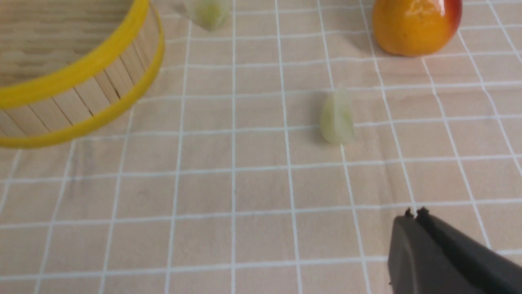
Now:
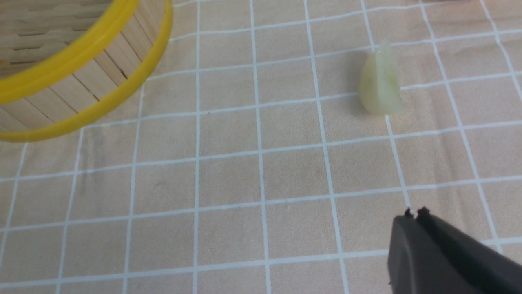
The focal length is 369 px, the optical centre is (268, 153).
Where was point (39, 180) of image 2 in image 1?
[29, 183]
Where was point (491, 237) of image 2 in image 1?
hidden
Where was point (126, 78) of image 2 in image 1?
[119, 98]
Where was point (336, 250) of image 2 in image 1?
[293, 257]
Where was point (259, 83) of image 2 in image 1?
[237, 111]
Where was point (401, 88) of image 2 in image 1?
[354, 124]
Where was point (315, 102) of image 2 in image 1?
[283, 130]
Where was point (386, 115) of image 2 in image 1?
[341, 145]
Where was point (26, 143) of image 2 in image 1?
[19, 150]
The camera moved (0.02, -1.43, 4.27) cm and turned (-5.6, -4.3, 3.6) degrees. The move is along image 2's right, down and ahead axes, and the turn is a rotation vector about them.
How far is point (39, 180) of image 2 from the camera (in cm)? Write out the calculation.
Match in image 1: (29, 183)
Lens distortion: small
Without the rotation = (29, 183) rotated by (5.6, 4.3, -3.6) degrees = (69, 160)
Shift in x = 69 − 39 = 30 px
Pixels from centre = 69 − 268 = -199 px
Depth = (focal length × move right − pixels from centre × move ahead) / shift = (369 × 0.02 − (-199) × 4.27) / 30 = (7.38 − (-849.73)) / 30 = 857.11 / 30 = 28.6 cm
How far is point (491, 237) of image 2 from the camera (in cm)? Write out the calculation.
Match in image 1: hidden, so can't triangulate
Depth by eye ≈ 22.9 cm
